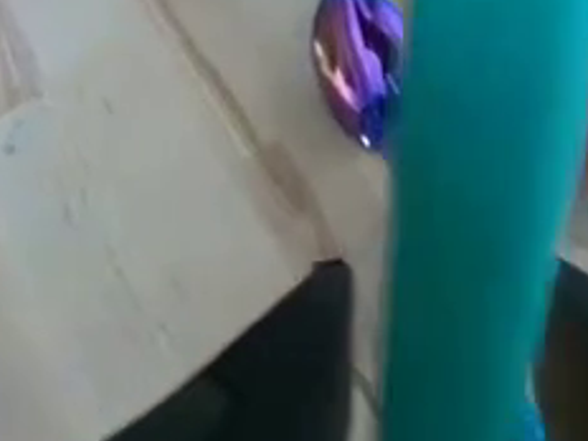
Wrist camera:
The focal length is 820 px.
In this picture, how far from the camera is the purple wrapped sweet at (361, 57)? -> The camera is 0.303 m from the purple wrapped sweet at (361, 57).
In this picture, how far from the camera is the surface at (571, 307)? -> The camera is 0.095 m from the surface at (571, 307).
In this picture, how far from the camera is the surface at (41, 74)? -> The camera is 0.338 m from the surface at (41, 74).
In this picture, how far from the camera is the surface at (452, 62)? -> The camera is 0.073 m from the surface at (452, 62).
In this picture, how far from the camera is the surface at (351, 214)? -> The camera is 0.315 m from the surface at (351, 214).
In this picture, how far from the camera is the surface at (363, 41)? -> The camera is 0.303 m from the surface at (363, 41).
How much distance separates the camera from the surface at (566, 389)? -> Close to 0.099 m.
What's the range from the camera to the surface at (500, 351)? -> It's roughly 0.082 m from the lens.
